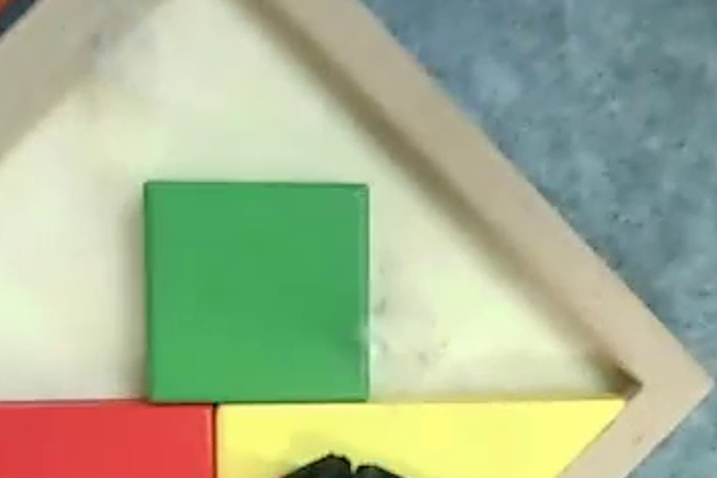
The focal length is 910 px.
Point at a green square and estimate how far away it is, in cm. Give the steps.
Position in the image: (258, 266)
Edges: (148, 292), (367, 292)
Span in the image = 367 − 148 = 219 px
Real span ≈ 3.5 cm
Distance from the camera = focal length × real span / span in the image = 910 × 3.5 / 219 = 14.5 cm
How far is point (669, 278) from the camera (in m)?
0.165
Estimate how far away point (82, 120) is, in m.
0.147
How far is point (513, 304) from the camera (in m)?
0.157
